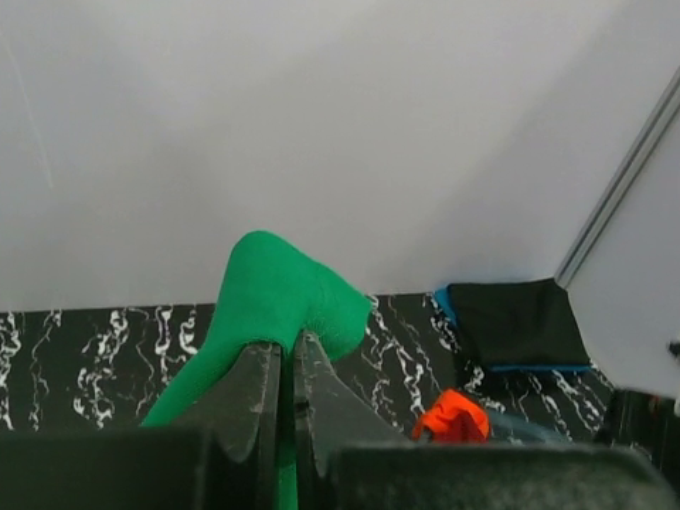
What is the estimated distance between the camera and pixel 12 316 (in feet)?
2.65

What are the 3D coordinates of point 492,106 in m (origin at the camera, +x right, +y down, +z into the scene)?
(0.229, -0.224, 0.860)

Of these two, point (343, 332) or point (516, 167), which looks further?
point (516, 167)

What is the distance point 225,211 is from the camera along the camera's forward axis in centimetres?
82.6

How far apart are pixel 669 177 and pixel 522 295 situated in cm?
30.9

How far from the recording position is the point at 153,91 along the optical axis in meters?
0.68

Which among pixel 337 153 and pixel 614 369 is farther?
pixel 614 369

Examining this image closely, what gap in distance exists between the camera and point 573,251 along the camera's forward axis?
1.14 metres

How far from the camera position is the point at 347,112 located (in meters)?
0.79

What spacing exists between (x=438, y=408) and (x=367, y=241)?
0.31 meters

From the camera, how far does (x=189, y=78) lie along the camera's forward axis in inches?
26.86

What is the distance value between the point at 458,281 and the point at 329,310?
0.97m

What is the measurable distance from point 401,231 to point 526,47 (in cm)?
33.8

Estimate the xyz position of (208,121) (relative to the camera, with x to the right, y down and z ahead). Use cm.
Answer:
(-17.4, -17.7, 72.6)

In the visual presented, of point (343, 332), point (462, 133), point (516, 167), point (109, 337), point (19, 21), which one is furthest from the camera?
point (516, 167)

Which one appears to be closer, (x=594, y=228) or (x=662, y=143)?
(x=662, y=143)

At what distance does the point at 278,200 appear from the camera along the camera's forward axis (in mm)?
843

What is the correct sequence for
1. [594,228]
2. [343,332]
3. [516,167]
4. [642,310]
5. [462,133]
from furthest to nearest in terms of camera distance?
[594,228] → [642,310] → [516,167] → [462,133] → [343,332]

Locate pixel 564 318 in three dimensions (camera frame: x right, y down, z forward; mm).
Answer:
(398, 113, 1009)

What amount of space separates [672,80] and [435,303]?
1.756 feet

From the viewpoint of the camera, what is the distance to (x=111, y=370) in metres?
0.78

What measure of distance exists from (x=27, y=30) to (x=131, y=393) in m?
0.48

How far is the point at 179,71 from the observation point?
0.67 m
